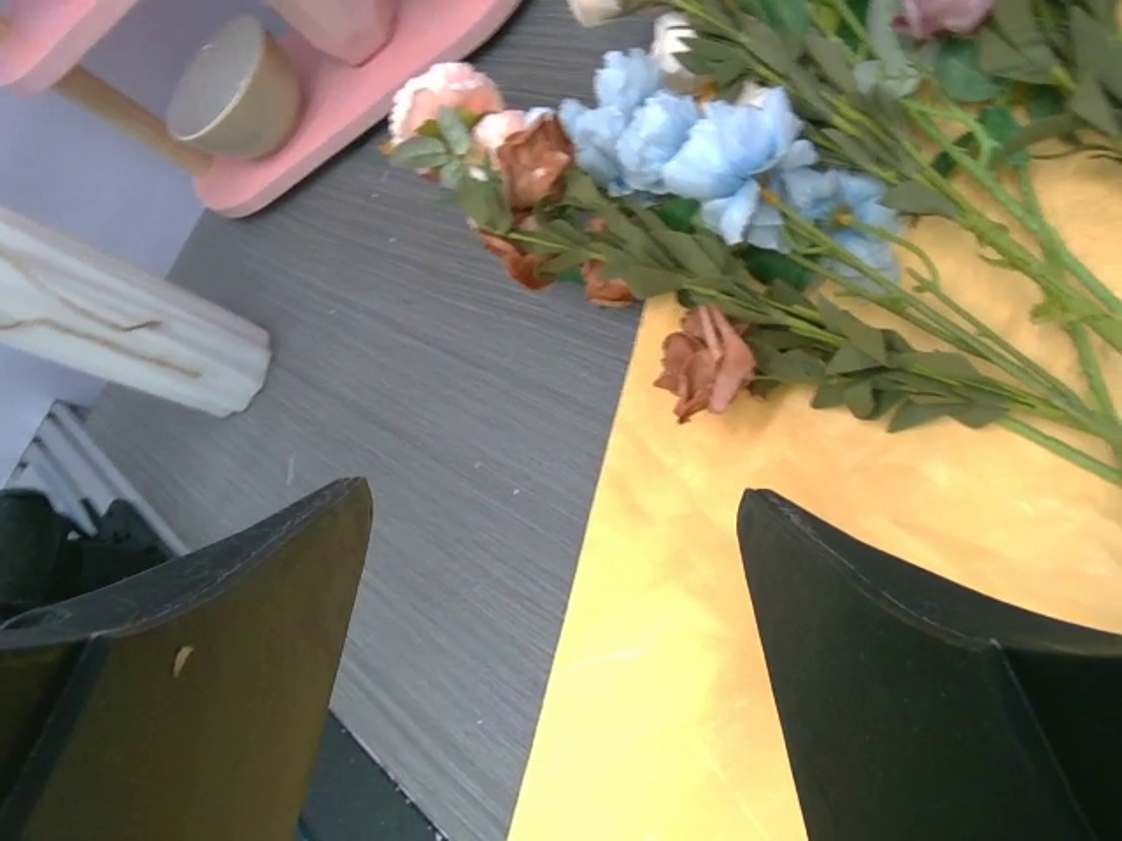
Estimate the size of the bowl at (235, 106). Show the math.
Actual span: about 10.1 cm
Edge pixels: (206, 151), (276, 44)
Apparent span = sqrt((276 - 206)^2 + (151 - 44)^2) = 128 px
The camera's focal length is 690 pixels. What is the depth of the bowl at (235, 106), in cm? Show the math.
Distance = focal length * actual span / apparent span = 690 * 10.1 / 128 = 54.4 cm
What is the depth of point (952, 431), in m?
0.289
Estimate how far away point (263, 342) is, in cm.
54.7
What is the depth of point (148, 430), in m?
0.613
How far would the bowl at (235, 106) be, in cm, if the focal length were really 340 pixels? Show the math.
Distance = focal length * actual span / apparent span = 340 * 10.1 / 128 = 26.8 cm
